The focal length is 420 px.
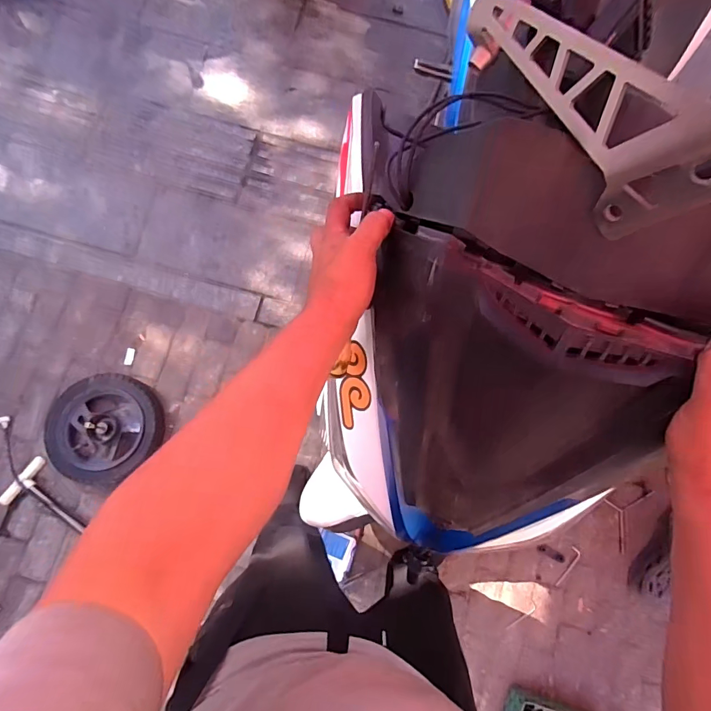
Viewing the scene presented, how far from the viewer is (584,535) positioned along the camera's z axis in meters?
1.407

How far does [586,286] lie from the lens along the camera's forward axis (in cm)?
35.8

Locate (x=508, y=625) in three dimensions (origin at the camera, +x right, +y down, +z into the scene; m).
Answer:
(0.525, 0.929, 1.341)

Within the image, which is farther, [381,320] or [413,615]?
[413,615]

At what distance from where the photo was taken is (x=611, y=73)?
0.298 meters

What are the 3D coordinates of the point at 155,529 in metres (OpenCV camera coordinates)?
(-0.125, 0.111, 0.261)

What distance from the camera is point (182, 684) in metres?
0.452

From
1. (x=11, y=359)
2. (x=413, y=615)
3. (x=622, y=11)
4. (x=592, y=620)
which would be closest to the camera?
(x=622, y=11)

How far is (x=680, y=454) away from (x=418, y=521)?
1.218 ft

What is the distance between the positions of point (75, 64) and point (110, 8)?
0.269 m

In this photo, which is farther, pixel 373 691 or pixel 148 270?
pixel 148 270

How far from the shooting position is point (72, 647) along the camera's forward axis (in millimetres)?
187

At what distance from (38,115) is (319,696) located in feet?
7.320

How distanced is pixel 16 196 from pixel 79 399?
874 millimetres

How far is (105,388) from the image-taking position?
142.4 cm

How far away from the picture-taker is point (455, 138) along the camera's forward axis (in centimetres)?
37.2

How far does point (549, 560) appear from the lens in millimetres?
1376

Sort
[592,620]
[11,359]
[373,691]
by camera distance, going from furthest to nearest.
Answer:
1. [11,359]
2. [592,620]
3. [373,691]

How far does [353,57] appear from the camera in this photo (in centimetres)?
175.0

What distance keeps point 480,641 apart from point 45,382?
1.736m

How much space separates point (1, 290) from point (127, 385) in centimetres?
62.2

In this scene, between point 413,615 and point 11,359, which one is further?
point 11,359

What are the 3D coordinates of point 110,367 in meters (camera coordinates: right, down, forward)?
(-0.863, 0.054, 1.516)
